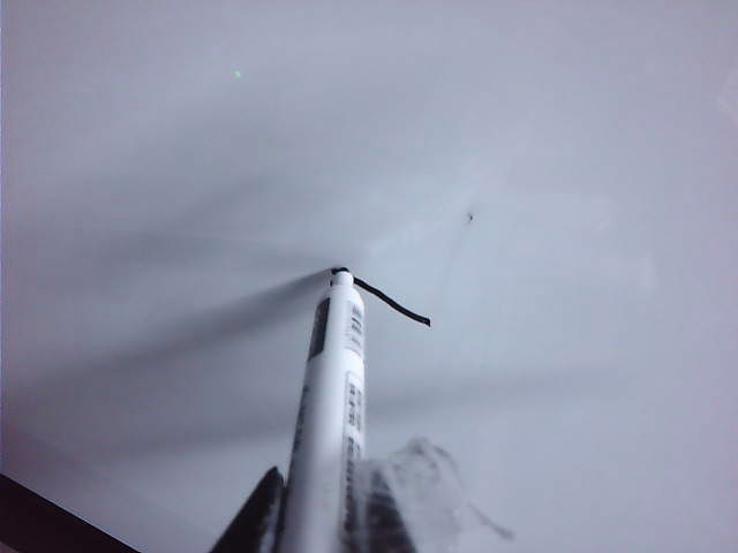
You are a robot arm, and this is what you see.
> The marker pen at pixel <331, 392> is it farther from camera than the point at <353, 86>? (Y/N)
N.
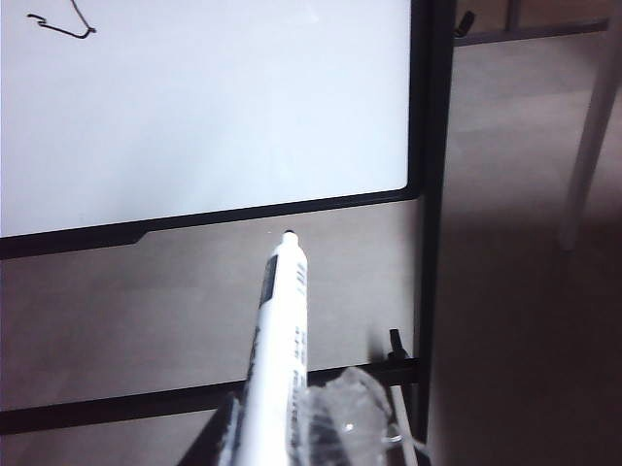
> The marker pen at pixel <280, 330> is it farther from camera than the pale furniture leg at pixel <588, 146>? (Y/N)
N.
